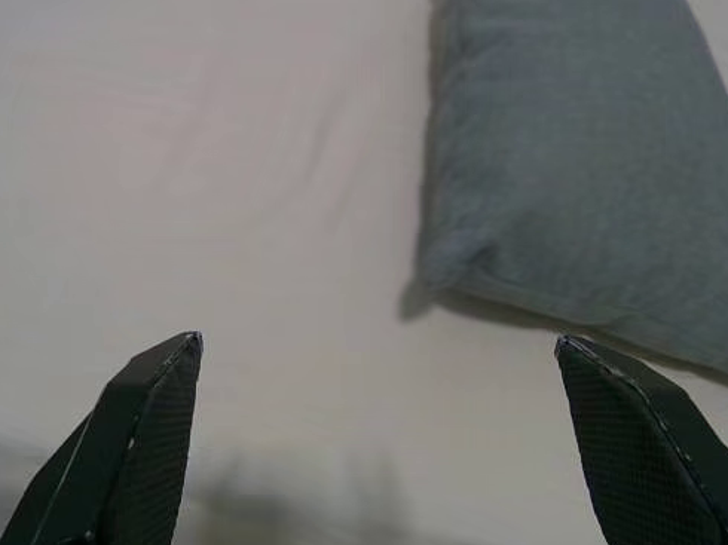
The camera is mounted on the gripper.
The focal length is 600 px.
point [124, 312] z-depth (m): 0.350
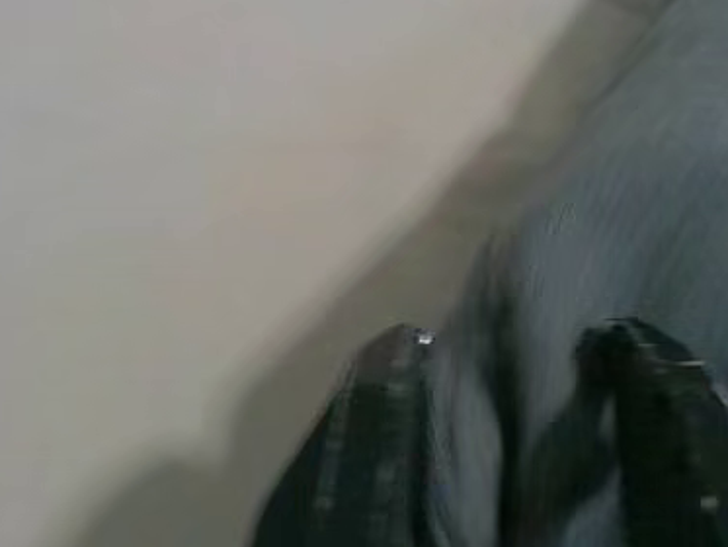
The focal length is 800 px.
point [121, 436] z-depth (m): 0.186
